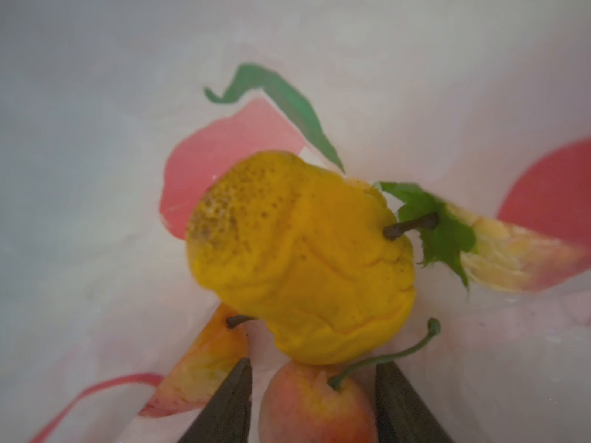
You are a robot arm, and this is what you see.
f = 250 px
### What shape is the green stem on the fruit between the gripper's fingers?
It is long, thin and curved, with a small knob at the end.

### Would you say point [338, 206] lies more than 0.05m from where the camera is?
Yes.

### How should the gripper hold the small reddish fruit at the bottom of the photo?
Hold it gently by its sides so it isn't crushed and its stem isn't pulled off.

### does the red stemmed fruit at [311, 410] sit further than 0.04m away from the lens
Yes.

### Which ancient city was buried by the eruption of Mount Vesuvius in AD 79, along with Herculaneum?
Pompeii

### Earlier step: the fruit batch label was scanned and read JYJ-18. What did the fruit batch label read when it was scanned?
JYJ-18

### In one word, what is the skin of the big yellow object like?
Wrinkled

